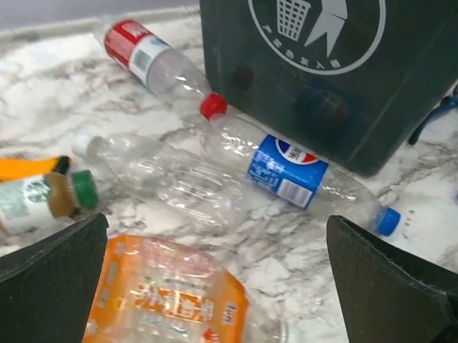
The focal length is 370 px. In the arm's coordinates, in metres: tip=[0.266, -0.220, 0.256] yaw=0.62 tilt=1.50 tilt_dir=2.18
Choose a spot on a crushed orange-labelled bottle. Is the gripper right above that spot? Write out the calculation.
Crushed orange-labelled bottle: at (176, 327)
Going straight down, the gripper lands at: (207, 335)
Gap right in the picture ≈ -0.026 m
Gap up in the picture ≈ 0.006 m
Picture right, in the arm's axes = (cos(yaw), sin(yaw)) = (cos(0.62), sin(0.62)) = (0.814, 0.581)
Picture up, in the arm's axes = (-sin(yaw), cos(yaw)) = (-0.581, 0.814)
Move = gap right * picture right + gap up * picture up = -0.026 * (0.814, 0.581) + 0.006 * (-0.581, 0.814) = (-0.025, -0.010) m
Goal = tip + move = (0.266, -0.220) + (-0.025, -0.010) = (0.241, -0.230) m
Length of the move = sqrt((-0.025)^2 + (-0.010)^2) = 0.027 m
Lined up (within 0.02 m)? 0.027 >= 0.02, so no
